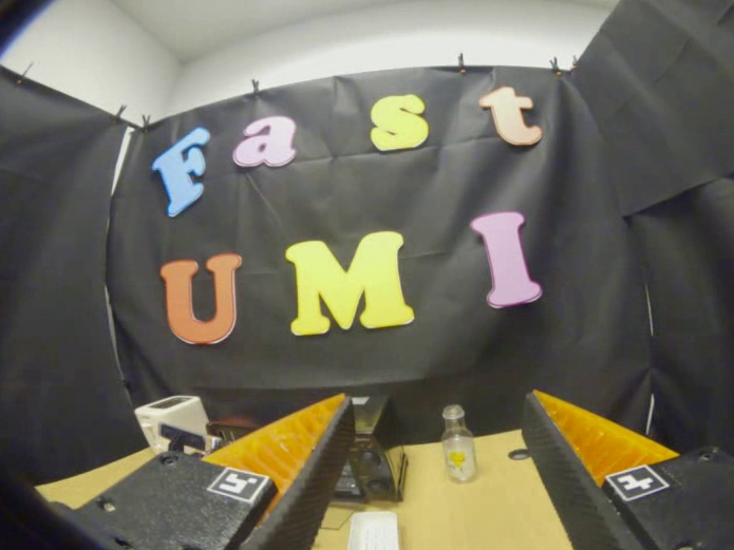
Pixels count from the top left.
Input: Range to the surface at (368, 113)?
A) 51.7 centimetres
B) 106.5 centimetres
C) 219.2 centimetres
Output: B
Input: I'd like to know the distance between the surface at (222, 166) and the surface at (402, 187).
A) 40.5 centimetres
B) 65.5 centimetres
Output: B
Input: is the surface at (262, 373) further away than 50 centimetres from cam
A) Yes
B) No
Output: A
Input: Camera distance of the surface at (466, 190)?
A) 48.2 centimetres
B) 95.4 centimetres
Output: B
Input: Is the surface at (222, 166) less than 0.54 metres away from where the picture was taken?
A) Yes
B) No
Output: B
